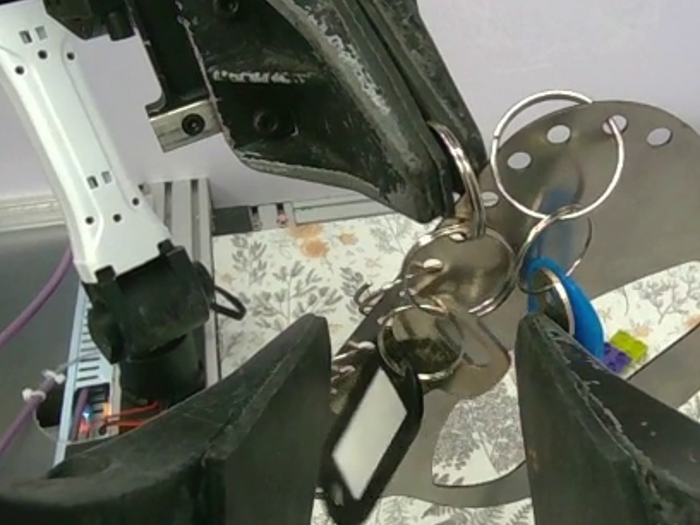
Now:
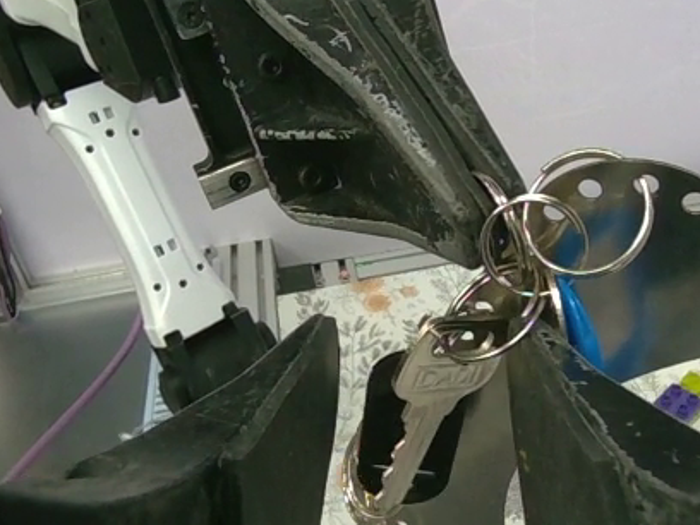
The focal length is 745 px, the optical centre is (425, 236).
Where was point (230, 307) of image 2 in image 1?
[166, 245]
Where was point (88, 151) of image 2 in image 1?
[18, 73]
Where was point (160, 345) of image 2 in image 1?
[90, 281]
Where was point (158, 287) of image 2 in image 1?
[91, 220]
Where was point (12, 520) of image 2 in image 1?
on the gripper
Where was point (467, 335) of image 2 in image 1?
moved
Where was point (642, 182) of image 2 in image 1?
moved
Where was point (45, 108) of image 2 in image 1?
out of view
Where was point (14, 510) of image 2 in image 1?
on the gripper
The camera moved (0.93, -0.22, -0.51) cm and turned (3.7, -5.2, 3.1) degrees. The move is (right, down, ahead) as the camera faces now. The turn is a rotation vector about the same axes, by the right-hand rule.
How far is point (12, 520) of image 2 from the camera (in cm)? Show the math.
In image 1: it moves with the camera, so can't triangulate
Depth ≈ 3.9 cm
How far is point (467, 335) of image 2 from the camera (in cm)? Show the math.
In image 1: it moved, so can't triangulate
Depth ≈ 14.4 cm
